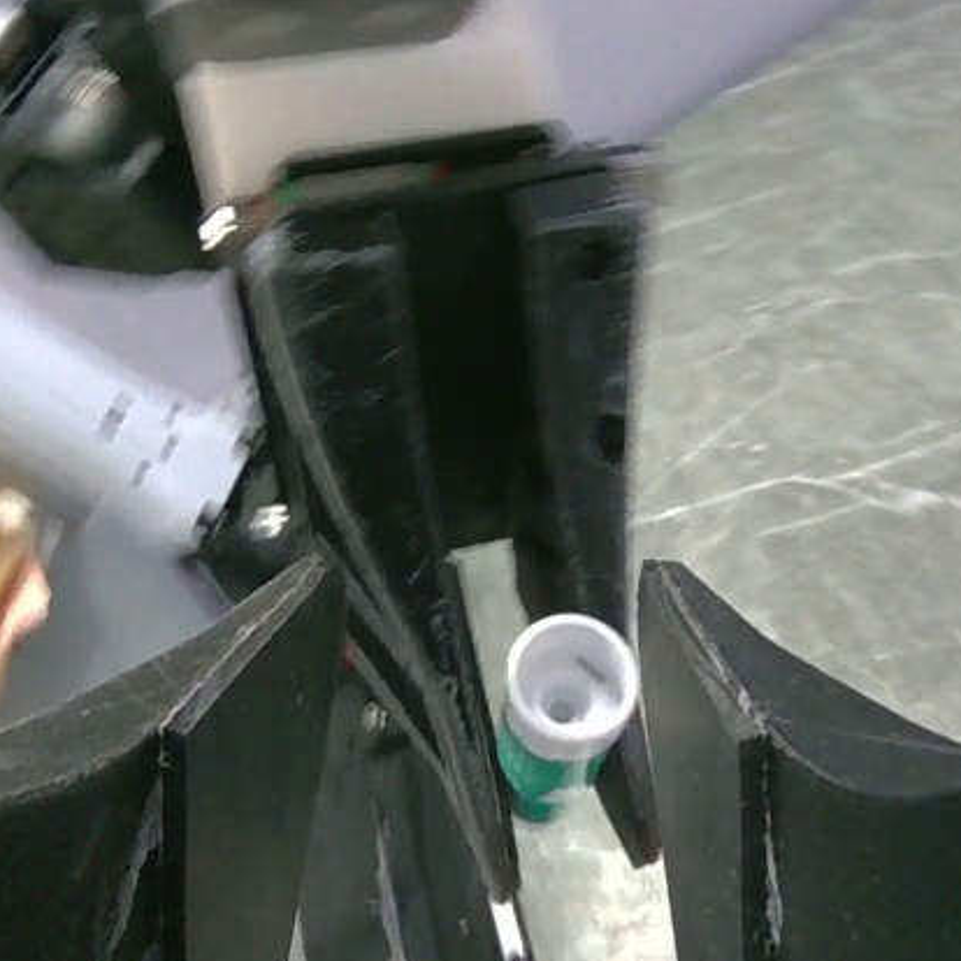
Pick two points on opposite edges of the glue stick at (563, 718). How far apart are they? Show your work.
Actual size ≈ 1.8 cm
Opposite edges: (501, 710), (623, 727)
Apparent size = √((623 - 501)² + (727 - 710)²) = 123 px
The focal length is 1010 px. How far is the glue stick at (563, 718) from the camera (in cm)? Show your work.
Distance from the camera = focal length × actual size / apparent size = 1010 × 1.8 / 123 = 14.8 cm
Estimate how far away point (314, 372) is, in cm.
16.2
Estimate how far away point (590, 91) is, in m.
0.76
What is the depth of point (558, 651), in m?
0.15
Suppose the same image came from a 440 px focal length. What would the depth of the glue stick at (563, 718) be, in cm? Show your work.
Distance from the camera = focal length × actual size / apparent size = 440 × 1.8 / 123 = 6.4 cm
